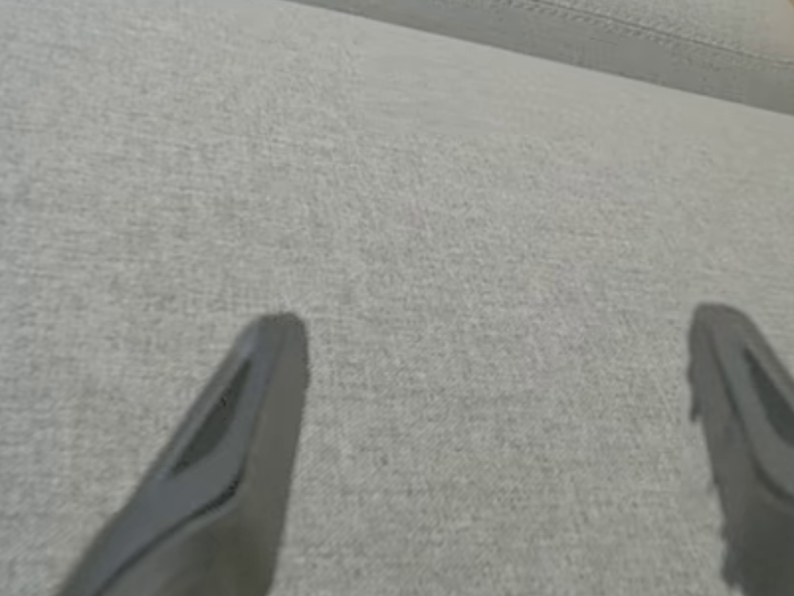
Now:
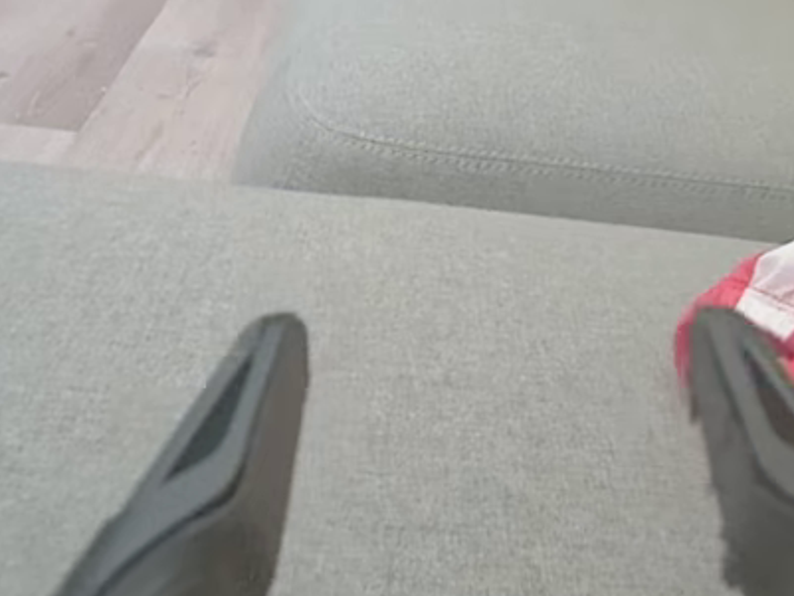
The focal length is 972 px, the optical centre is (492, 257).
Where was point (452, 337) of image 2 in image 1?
[50, 130]
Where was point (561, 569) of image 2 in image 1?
hidden
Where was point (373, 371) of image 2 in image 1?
out of view
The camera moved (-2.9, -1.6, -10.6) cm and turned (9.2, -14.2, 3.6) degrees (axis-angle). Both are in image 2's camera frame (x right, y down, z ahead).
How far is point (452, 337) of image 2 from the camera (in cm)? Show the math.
Match in image 1: (50, 130)
Lens distortion: small
Without the rotation = (50, 130) rotated by (-9.2, 14.2, -3.6) degrees = (316, 310)
Disparity in x = 316 − 452 = -136 px
Pixels from centre = 316 − 492 = -176 px
Depth = (focal length × move right − pixels from centre × move ahead) ÷ disparity = (972 × (-2.9) − (-176) × (-10.6)) ÷ (-136) = (-2818.8 − 1865.6) ÷ (-136) = -4684.4 ÷ (-136) = 34.4 cm
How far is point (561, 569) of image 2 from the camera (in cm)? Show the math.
Match in image 1: hidden, so can't triangulate
Estimated depth ≈ 25.5 cm
